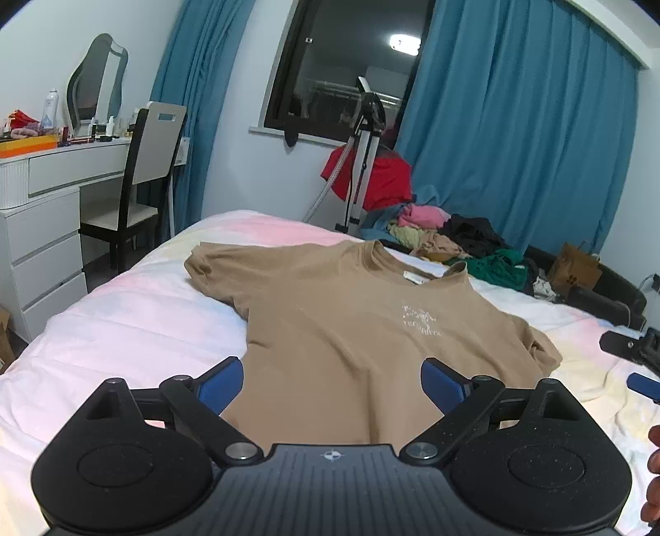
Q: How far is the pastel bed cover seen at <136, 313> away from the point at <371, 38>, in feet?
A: 6.3
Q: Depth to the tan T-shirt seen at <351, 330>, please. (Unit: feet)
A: 1.2
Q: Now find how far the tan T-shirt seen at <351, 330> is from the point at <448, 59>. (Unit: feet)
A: 5.5
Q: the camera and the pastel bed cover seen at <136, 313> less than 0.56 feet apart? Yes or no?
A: no
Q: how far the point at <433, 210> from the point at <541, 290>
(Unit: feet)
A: 2.2
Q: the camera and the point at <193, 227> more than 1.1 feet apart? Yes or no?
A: yes
